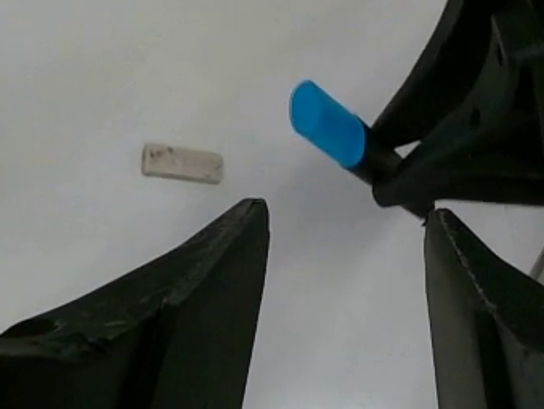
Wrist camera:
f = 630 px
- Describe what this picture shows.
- A wrist or gripper camera looks at a plain white surface, with two dark jaws coming in from the bottom corners. A small, pale rectangular block with dark smudges lies on the left side of the surface. At the upper right, another dark gripper-like device holds a black item with a bright blue end.
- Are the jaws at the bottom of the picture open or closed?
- Open, with a wide gap
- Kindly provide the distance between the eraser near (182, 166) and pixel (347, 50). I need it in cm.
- ~20.9 cm
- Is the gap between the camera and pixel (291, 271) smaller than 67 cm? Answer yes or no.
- yes
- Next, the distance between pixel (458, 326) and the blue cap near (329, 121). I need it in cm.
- ~16.8 cm
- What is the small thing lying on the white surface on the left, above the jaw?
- A pale, smudged rectangular block, likely an eraser
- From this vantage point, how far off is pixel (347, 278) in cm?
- ~48.0 cm
